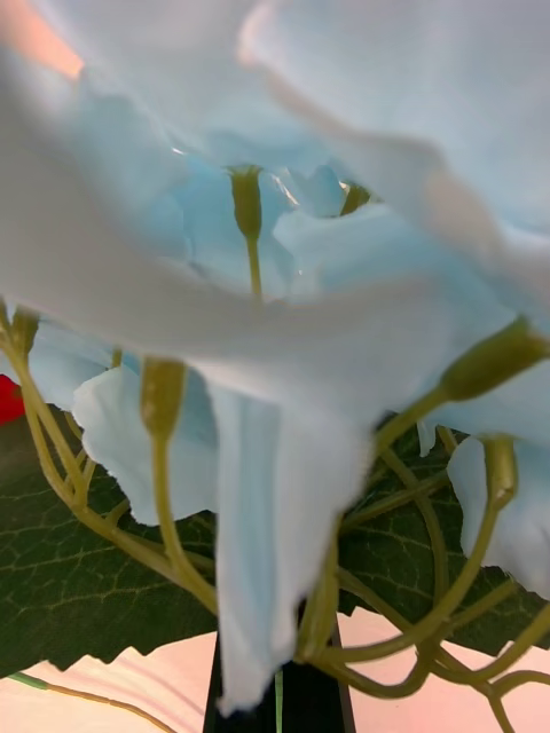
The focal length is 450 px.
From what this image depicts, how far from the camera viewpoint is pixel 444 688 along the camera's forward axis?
0.230 metres

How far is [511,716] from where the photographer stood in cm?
22.2

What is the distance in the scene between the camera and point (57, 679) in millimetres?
271

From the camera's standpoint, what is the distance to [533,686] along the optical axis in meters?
0.219

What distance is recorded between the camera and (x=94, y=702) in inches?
10.56
